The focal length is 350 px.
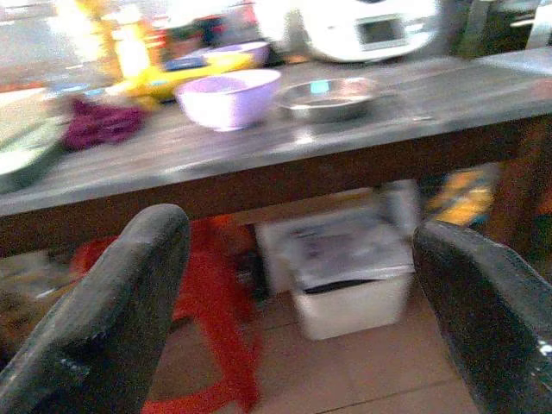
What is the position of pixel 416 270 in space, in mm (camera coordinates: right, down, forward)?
(41, 19, 102)

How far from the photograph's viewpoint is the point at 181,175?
0.426 meters

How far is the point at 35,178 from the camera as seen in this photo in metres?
0.446

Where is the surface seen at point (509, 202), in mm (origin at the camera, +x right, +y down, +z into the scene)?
(396, -7, 590)

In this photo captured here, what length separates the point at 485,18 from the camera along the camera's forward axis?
0.913 m

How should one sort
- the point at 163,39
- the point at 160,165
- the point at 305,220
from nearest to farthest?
the point at 160,165 < the point at 163,39 < the point at 305,220

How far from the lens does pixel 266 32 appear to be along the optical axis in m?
0.936

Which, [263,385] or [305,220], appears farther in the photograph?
[305,220]

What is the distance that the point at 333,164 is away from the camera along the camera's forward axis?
1.594 ft

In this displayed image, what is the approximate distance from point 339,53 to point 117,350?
2.667 feet

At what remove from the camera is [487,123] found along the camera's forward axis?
0.458 m

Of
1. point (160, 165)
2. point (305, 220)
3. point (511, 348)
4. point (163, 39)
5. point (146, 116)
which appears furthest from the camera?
point (305, 220)

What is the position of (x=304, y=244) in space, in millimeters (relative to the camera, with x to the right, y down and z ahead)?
(79, 109, 1001)

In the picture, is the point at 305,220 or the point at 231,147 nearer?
the point at 231,147

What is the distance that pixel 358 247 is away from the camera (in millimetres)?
959

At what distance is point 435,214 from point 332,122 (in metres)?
0.643

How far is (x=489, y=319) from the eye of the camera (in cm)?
6.8

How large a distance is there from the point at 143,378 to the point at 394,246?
939 mm

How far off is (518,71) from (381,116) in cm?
31.6

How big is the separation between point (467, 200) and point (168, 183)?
0.759 meters

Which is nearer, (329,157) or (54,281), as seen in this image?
(329,157)

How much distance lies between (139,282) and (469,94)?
58.5cm

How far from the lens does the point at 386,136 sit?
441mm
